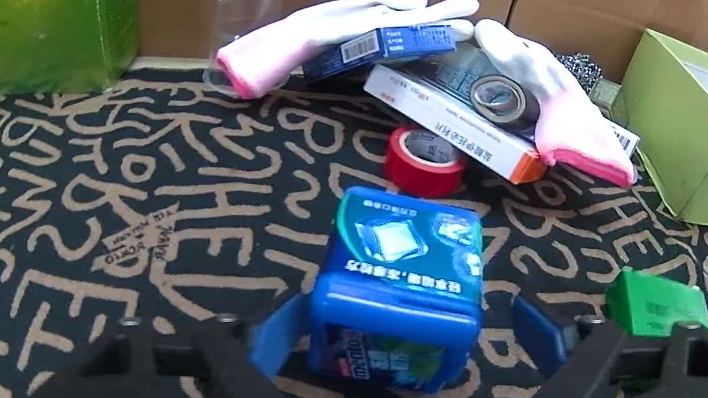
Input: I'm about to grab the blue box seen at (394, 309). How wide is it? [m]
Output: 0.047m
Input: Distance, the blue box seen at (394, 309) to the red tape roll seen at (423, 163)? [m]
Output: 0.132m
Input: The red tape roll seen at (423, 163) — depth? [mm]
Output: 239mm
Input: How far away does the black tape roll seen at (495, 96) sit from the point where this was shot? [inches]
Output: 10.4in
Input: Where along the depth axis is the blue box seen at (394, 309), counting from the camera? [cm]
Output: 11.6cm
